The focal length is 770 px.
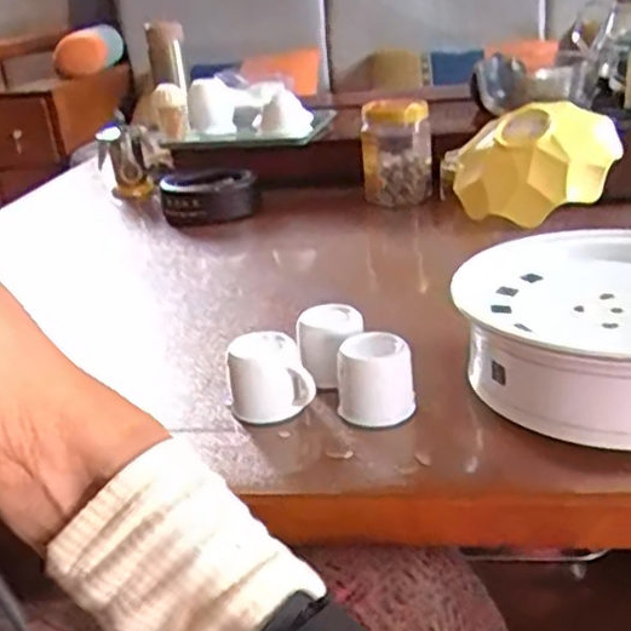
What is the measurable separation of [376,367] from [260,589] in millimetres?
253

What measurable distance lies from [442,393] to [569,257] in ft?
1.611

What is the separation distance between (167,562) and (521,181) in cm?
72.7

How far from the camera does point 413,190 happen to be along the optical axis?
3.442 feet

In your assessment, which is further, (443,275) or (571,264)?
(443,275)

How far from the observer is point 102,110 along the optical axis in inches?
89.76

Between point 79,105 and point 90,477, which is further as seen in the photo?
point 79,105

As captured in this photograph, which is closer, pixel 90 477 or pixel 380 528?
pixel 90 477

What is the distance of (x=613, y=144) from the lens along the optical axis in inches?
35.99

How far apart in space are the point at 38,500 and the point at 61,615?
0.631 feet

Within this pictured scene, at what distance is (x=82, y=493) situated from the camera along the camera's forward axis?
0.985 ft

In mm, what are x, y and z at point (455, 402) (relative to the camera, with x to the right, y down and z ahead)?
(195, 121, 1063)

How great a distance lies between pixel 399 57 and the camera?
233.0 cm

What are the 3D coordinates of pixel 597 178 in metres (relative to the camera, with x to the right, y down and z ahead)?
(0.324, -0.157, 0.886)

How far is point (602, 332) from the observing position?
1.696 ft

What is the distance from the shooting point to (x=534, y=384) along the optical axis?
47.9cm

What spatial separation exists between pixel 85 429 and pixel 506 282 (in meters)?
0.384

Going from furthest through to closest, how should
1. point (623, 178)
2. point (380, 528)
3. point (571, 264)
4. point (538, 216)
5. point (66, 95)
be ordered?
point (66, 95) → point (623, 178) → point (538, 216) → point (571, 264) → point (380, 528)

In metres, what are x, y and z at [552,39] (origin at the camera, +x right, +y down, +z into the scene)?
(0.685, -0.794, 2.249)

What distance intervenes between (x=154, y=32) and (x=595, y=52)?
2.459 feet

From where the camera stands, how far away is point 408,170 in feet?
3.448

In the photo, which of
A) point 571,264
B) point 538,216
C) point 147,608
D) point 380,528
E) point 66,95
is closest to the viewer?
point 147,608

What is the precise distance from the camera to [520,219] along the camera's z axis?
901 mm
